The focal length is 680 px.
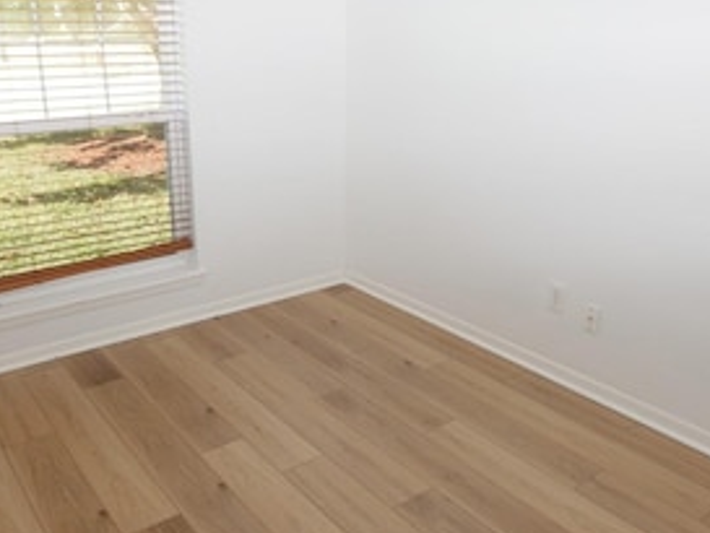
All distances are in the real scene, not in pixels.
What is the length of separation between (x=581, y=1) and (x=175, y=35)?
5.37ft

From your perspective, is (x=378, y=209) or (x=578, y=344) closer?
(x=578, y=344)

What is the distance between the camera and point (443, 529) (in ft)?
6.48

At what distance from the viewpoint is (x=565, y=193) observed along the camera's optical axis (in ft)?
8.40

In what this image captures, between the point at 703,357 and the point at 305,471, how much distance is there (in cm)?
136

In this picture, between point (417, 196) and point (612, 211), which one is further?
point (417, 196)

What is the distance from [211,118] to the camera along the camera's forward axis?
3041mm

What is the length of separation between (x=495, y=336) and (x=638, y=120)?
44.2 inches

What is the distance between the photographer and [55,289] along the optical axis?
291 centimetres

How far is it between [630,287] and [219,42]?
198 centimetres

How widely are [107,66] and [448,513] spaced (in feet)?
6.97

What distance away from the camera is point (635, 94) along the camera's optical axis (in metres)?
2.26

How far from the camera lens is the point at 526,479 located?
2.18m

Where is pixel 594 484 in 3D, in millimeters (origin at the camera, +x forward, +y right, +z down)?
(2160, 744, 674)

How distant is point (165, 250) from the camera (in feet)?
10.3

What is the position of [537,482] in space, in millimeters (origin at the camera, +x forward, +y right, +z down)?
(2173, 570, 671)

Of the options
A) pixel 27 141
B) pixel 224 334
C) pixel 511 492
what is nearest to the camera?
pixel 511 492

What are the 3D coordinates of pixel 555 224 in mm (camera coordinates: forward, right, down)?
(2629, 772, -167)

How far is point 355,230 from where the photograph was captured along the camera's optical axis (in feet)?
12.0

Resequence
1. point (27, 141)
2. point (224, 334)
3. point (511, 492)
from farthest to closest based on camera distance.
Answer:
point (224, 334) → point (27, 141) → point (511, 492)

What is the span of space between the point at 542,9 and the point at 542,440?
1550mm

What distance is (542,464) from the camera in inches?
88.8

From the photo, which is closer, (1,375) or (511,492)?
(511,492)
